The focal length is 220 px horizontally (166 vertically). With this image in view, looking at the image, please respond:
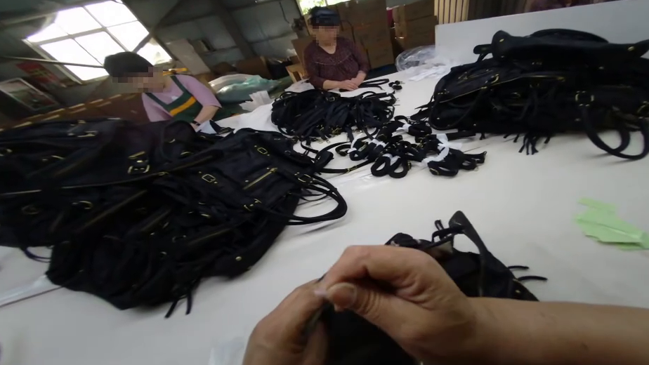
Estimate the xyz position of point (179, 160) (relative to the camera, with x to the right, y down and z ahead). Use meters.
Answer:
(-0.308, -0.068, 0.511)

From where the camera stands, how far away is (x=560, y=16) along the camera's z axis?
647 mm

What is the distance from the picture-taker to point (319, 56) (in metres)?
1.37

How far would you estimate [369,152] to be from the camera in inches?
26.35

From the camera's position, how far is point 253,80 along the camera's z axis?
15.997 feet

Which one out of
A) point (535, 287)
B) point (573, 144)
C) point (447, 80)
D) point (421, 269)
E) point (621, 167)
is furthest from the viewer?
point (447, 80)

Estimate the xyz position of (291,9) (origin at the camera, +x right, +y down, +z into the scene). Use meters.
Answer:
(-0.810, -5.579, 4.821)

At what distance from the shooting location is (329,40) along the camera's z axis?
1.31m

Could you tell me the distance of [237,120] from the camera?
1.44 m

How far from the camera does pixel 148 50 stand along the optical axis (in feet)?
19.56

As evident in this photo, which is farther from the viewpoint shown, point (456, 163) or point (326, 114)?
point (326, 114)

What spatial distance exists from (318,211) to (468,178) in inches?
15.39

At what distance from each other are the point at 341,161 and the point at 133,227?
53.9 centimetres

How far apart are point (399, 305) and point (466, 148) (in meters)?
0.64

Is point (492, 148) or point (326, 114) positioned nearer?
point (492, 148)

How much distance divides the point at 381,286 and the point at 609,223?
49.8 cm

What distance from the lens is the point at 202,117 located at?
4.723 feet

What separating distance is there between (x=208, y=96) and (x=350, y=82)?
3.104ft

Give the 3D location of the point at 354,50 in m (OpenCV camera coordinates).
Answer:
(0.217, -1.261, 1.424)

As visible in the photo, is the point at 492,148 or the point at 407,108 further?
the point at 407,108

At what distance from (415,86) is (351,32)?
347.7 centimetres

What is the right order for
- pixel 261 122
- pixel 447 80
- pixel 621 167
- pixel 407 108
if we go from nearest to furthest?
pixel 621 167 < pixel 447 80 < pixel 407 108 < pixel 261 122

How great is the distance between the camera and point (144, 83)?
4.468 feet
